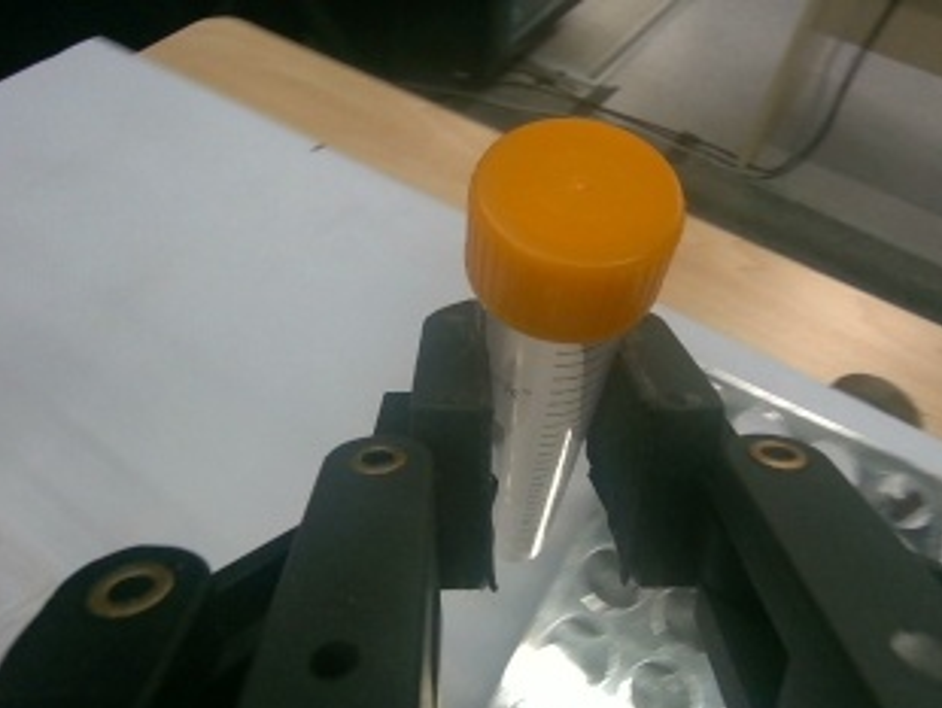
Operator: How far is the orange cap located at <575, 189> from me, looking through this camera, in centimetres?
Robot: ~5.6 cm
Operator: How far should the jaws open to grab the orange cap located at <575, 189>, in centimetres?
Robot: ~1.8 cm
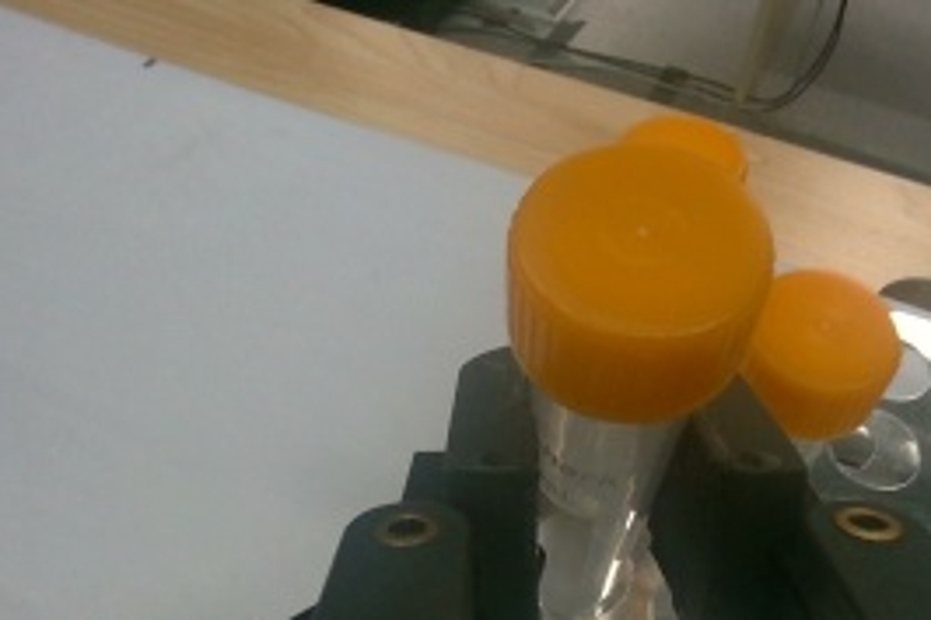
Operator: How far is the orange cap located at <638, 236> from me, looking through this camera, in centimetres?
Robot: ~5.3 cm
